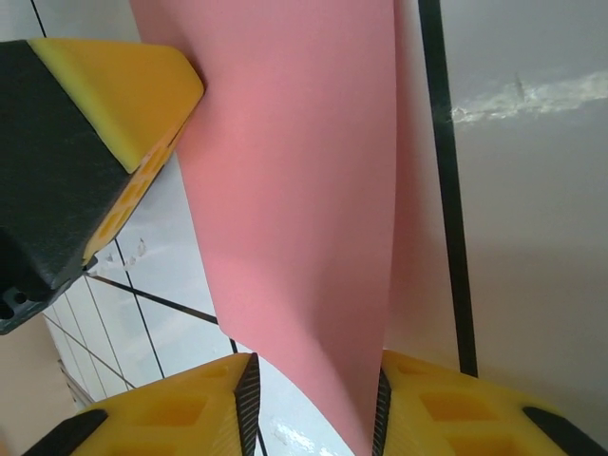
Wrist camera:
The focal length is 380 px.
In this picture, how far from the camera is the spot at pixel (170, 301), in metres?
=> Maybe 0.192 m.
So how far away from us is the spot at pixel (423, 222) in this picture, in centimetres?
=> Looks like 8.0 cm.
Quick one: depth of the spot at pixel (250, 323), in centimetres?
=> About 14.0 cm.
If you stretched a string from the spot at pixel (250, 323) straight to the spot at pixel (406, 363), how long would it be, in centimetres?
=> Around 7.3 cm, point to point.
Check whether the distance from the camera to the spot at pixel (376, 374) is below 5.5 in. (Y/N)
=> Y
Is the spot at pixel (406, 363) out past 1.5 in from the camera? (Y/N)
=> Y
